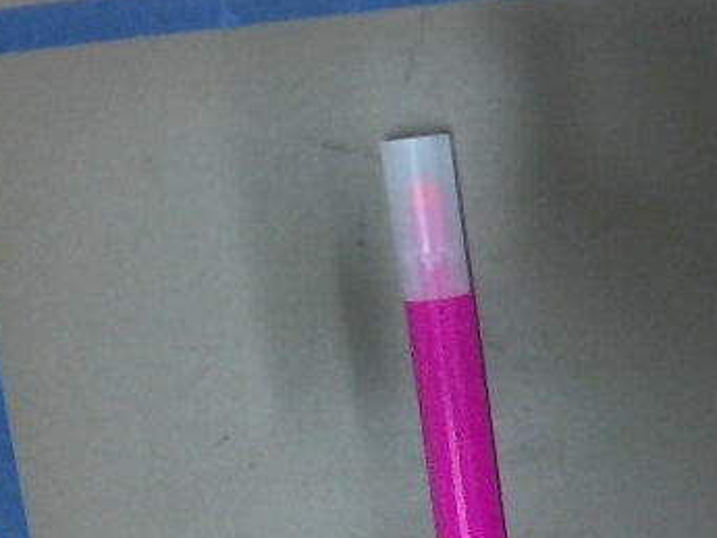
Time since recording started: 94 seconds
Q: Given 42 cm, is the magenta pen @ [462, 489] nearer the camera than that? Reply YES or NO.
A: YES
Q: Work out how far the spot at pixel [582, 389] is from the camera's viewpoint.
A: approx. 20.4 cm
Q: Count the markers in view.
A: There is one marker.
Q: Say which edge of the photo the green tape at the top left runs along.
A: The tape there is blue, not green.
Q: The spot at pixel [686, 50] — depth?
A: approx. 19.0 cm
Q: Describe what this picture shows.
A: A bright pink marker with a translucent cap lies on a grayish surface edged with blue tape.
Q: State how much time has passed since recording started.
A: 94 seconds
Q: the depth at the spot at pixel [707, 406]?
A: approx. 20.0 cm
